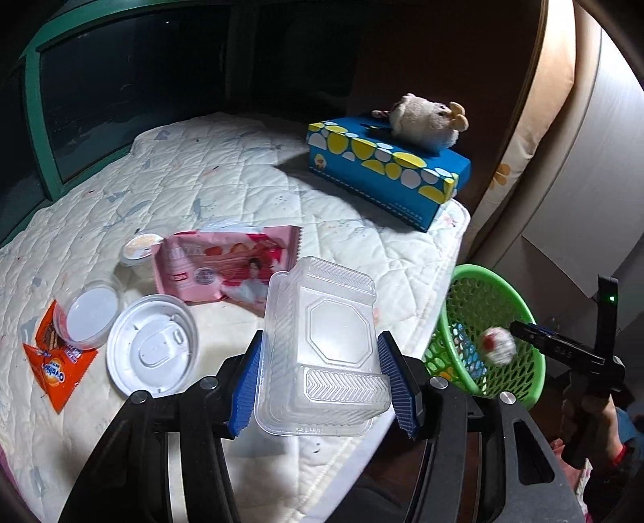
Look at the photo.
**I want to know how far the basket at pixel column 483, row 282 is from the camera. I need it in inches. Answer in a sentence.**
The scene depth at the basket at pixel column 483, row 282 is 15.6 in.

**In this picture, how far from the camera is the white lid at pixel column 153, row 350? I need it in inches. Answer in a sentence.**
The white lid at pixel column 153, row 350 lies at roughly 6.8 in from the camera.

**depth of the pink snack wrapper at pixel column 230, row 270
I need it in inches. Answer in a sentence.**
From the look of it, the pink snack wrapper at pixel column 230, row 270 is 8.0 in from the camera.

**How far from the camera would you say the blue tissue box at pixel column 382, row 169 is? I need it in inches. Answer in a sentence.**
The camera is separated from the blue tissue box at pixel column 382, row 169 by 11.4 in.

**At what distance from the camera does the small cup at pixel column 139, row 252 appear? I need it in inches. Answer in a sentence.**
From the viewpoint of this photo, the small cup at pixel column 139, row 252 is 7.7 in away.

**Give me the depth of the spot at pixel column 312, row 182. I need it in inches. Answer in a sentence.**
The distance from the camera to the spot at pixel column 312, row 182 is 14.4 in.

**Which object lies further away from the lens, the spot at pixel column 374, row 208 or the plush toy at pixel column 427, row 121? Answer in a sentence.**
Of the two, the spot at pixel column 374, row 208 and the plush toy at pixel column 427, row 121, the farther is the spot at pixel column 374, row 208.

